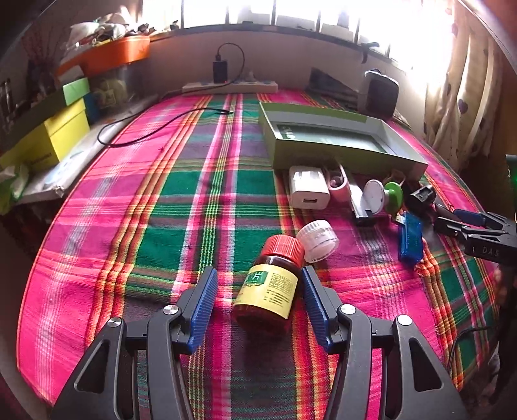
Which of these two is further from the camera: the white charger located at column 309, row 193, the brown pill bottle located at column 262, row 305?
[A] the white charger
[B] the brown pill bottle
=> [A] the white charger
In the actual world, the brown pill bottle located at column 262, row 305 is how far from the white charger located at column 309, row 193?
[A] 3.2 centimeters
[B] 10.6 centimeters
[C] 5.8 centimeters
[D] 1.7 centimeters
=> [B] 10.6 centimeters
Planning a pinch grasp on the brown pill bottle located at column 262, row 305: how wide is it?
[A] 1.5 centimeters
[B] 2.7 centimeters
=> [B] 2.7 centimeters
